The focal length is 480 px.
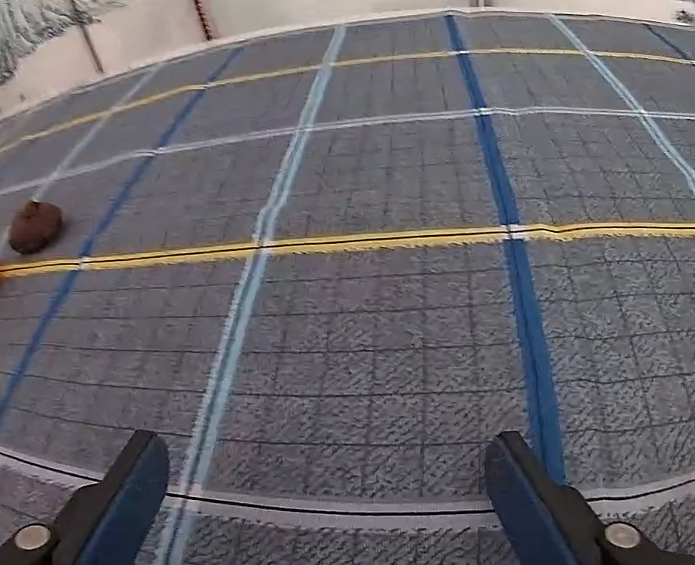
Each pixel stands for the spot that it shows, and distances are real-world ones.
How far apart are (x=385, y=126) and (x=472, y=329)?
0.15m

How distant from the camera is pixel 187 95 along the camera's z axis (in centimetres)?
37.1

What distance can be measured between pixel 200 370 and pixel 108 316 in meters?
0.06

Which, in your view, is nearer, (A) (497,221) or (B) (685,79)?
(A) (497,221)

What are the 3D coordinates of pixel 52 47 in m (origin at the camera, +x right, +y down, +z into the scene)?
(-0.798, -0.663, 1.031)

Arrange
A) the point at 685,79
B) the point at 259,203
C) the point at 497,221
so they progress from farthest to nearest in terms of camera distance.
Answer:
the point at 685,79
the point at 259,203
the point at 497,221

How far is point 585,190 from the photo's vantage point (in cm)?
20.0

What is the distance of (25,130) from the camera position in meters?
0.45

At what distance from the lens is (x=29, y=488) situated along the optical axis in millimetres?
138

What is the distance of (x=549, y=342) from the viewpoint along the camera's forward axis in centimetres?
14.9

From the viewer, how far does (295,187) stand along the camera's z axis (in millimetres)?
237

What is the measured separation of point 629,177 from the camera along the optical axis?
20.3cm

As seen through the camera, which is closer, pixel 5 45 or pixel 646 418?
pixel 646 418

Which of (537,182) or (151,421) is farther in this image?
(537,182)

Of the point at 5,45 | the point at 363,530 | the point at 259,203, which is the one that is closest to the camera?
the point at 363,530

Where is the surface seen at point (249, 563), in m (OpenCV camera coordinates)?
(-0.026, 0.077, 0.115)

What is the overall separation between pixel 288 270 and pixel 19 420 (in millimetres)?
132

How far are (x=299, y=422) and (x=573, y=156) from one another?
0.608ft

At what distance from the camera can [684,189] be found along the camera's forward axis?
19.2cm

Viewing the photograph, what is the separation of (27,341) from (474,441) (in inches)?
7.92

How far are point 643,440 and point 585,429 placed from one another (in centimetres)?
2.0

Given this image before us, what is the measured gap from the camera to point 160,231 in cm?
23.3

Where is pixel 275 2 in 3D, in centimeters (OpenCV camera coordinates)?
(-12.2, -50.1, 75.1)
